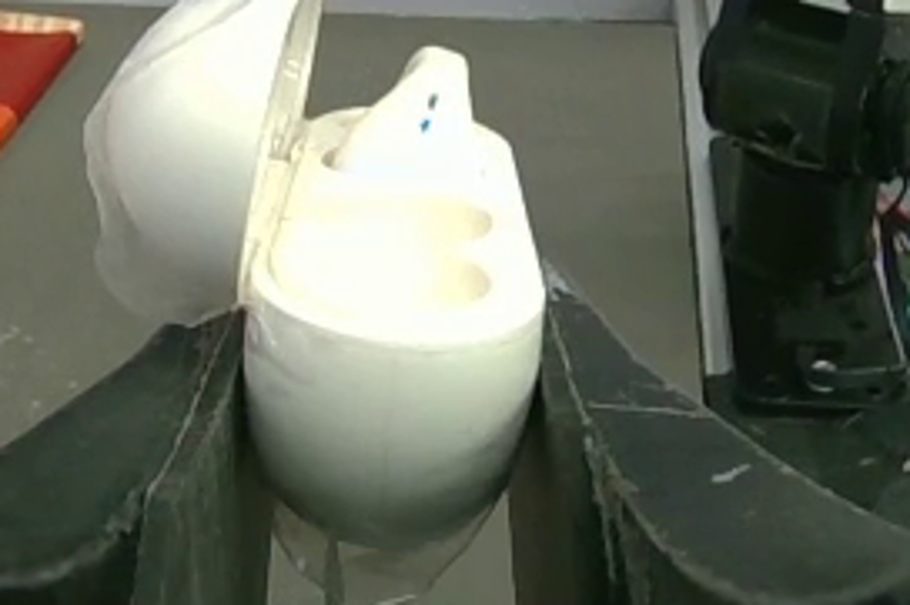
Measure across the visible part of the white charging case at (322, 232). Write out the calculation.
Actual span: about 4.8 cm
Opposite edges: (156, 28), (510, 463)
Apparent span = sqrt((510 - 156)^2 + (463 - 28)^2) = 561 px
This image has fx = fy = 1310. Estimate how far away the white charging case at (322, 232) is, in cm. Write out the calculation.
Depth = focal length * actual span / apparent span = 1310 * 4.8 / 561 = 11.2 cm
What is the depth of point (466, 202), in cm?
11.8
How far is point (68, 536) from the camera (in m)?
0.07
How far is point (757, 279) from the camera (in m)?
0.58
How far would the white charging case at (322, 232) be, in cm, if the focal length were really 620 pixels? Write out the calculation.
Depth = focal length * actual span / apparent span = 620 * 4.8 / 561 = 5.3 cm
